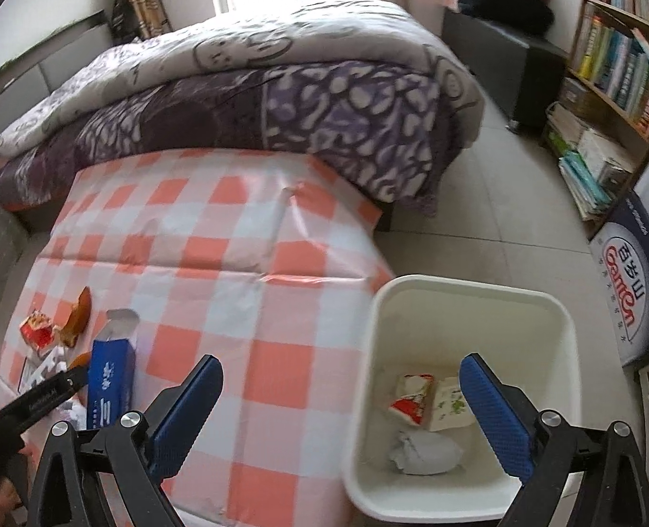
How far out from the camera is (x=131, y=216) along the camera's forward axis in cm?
36.5

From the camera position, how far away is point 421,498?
21.0 centimetres

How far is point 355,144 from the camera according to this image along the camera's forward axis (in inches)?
16.17

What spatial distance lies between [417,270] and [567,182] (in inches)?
23.95

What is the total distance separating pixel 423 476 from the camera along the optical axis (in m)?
0.335

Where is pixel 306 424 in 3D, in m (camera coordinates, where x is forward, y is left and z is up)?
(0.209, 0.016, -0.129)

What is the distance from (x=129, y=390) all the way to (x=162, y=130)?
1.475 ft

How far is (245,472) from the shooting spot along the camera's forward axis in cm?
18.8

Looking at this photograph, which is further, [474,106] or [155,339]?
[474,106]

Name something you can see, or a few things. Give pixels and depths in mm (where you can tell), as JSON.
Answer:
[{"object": "pink-and-white checked cloth", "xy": [229, 271], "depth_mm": 299}, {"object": "bookshelf", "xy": [628, 58]}, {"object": "purple patterned quilt", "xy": [296, 100], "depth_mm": 402}, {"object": "red-and-white wrapper", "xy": [412, 397], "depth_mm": 390}, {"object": "white bin", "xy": [466, 295], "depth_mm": 268}]

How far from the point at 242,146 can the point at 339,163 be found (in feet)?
0.544

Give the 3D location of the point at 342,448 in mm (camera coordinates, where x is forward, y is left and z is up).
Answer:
(196, -12, -144)

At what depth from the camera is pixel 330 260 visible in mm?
295

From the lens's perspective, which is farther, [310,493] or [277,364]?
[277,364]

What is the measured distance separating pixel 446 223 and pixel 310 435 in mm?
591

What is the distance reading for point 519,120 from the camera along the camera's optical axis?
833 mm

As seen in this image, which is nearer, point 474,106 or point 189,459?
point 189,459

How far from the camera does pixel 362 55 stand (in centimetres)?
39.2
